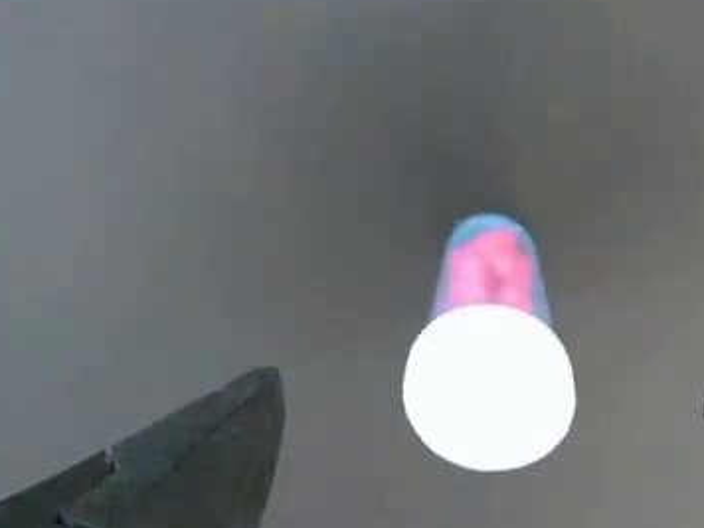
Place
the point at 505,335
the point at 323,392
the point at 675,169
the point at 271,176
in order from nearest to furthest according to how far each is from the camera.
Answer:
the point at 505,335 → the point at 675,169 → the point at 271,176 → the point at 323,392

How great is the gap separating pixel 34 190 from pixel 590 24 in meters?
0.136

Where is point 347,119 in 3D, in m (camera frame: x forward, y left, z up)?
(0.147, 0.000, 0.032)

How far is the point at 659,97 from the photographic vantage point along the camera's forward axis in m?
0.130

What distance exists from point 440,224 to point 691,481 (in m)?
0.101

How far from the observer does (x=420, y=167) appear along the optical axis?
0.484 ft

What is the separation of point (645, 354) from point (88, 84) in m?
0.147

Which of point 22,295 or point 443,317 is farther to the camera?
point 22,295

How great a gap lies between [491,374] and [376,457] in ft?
0.310

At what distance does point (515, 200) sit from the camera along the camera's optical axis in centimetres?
14.5

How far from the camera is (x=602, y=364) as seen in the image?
15.6 cm

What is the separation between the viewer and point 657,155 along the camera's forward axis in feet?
0.441

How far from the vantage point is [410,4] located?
135 millimetres

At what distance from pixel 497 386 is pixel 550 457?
0.288 feet

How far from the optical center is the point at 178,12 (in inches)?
5.77

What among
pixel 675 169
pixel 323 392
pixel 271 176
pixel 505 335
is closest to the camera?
pixel 505 335

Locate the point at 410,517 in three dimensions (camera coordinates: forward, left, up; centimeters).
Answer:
(18.7, -1.8, -7.5)

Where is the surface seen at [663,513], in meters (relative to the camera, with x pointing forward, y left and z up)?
(0.169, -0.088, -0.071)

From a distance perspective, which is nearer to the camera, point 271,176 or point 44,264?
point 271,176

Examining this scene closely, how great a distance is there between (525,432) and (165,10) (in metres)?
0.115

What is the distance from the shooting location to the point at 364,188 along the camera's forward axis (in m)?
0.152

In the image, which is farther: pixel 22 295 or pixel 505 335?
pixel 22 295

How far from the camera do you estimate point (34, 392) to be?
0.196m
